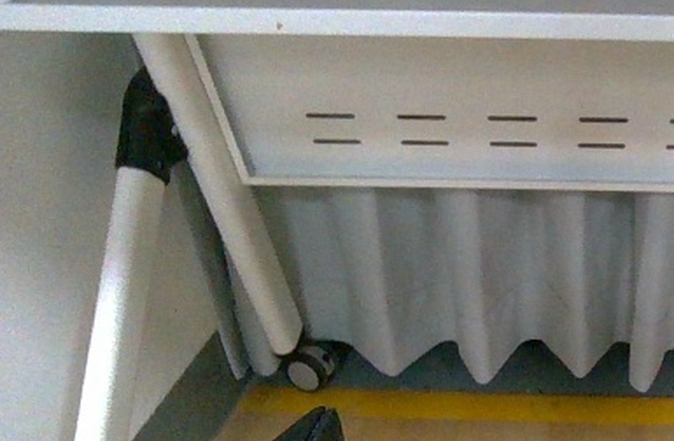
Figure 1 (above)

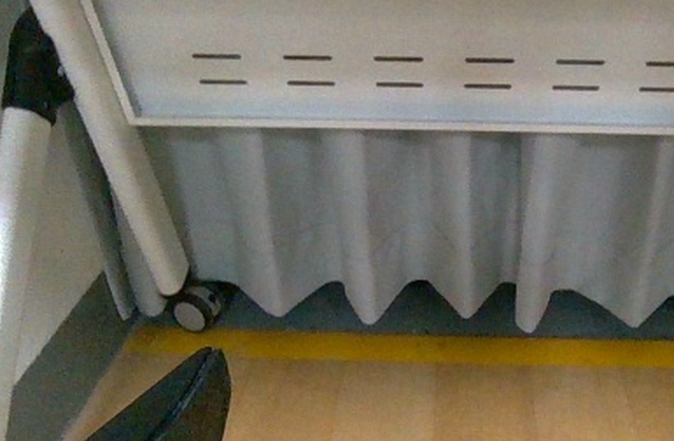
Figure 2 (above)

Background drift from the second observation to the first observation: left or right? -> right
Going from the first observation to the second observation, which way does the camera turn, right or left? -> right
